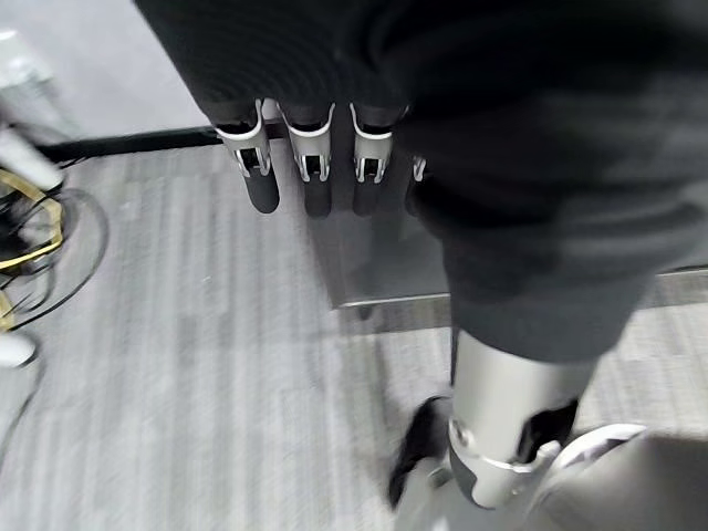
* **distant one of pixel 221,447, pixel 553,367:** pixel 221,447
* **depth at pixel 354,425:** 0.61 metres
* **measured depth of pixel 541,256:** 0.09 metres
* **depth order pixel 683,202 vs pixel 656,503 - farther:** pixel 656,503
